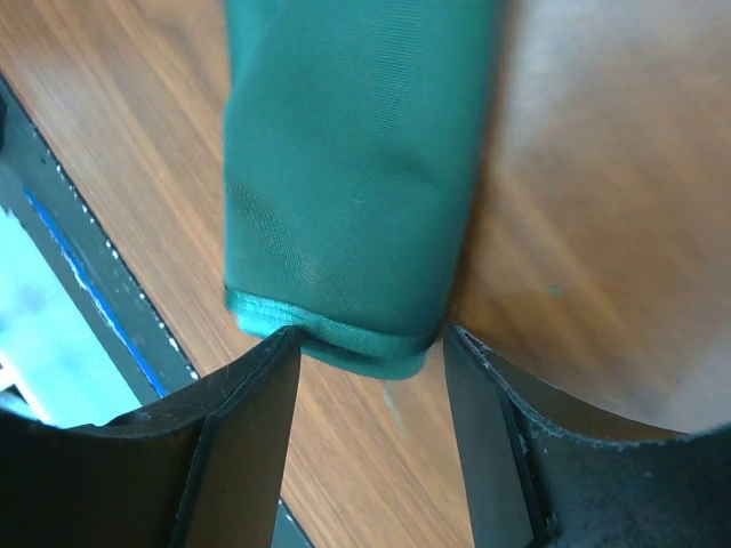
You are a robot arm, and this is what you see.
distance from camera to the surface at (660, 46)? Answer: 3.5 inches or so.
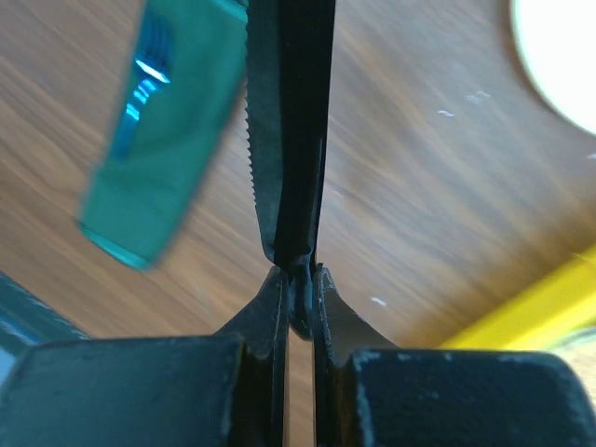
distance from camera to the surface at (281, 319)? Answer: 3.6 inches or so.
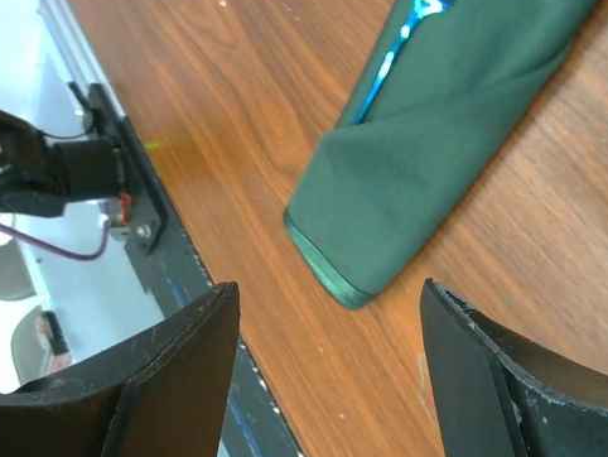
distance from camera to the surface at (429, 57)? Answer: 9.1 inches or so.
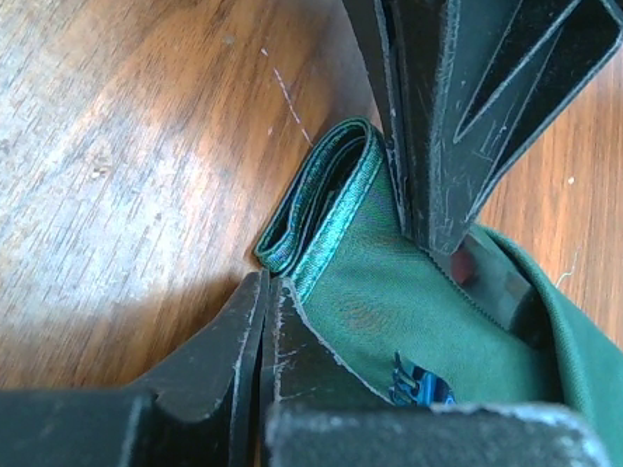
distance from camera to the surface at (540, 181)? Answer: 10.8 inches or so.
